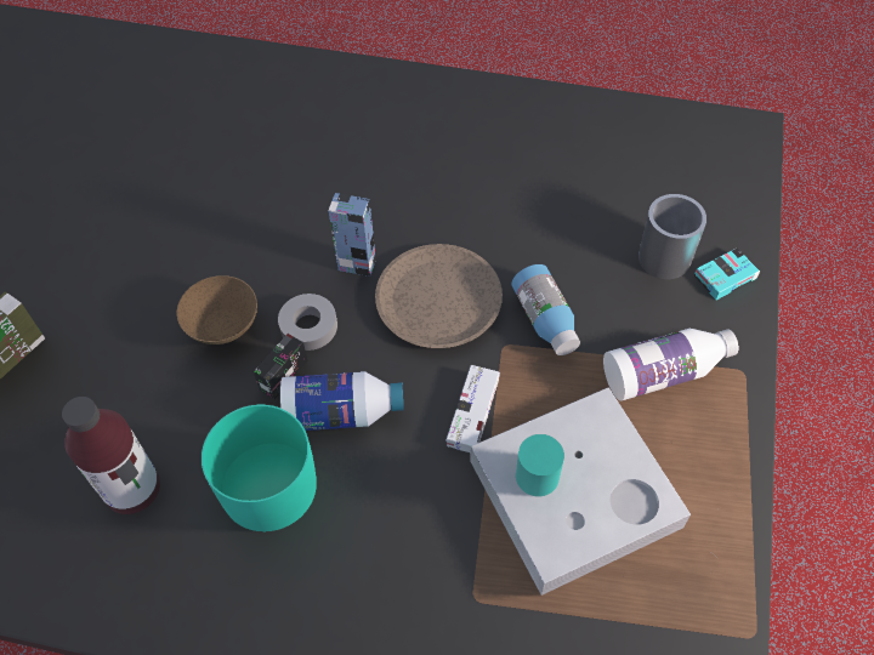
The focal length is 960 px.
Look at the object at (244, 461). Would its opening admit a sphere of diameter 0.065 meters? yes
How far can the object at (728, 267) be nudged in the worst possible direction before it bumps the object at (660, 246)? approx. 0.010 meters
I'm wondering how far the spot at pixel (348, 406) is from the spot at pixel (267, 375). approx. 0.102 meters
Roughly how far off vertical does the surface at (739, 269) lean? approx. 90°
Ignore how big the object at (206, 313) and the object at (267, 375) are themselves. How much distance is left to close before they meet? approx. 0.046 meters
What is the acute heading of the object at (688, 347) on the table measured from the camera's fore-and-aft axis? approx. 73°
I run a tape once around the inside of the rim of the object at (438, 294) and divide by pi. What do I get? approx. 0.140 meters
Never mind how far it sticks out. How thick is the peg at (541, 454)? approx. 0.045 meters
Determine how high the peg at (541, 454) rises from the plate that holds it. approx. 0.051 meters
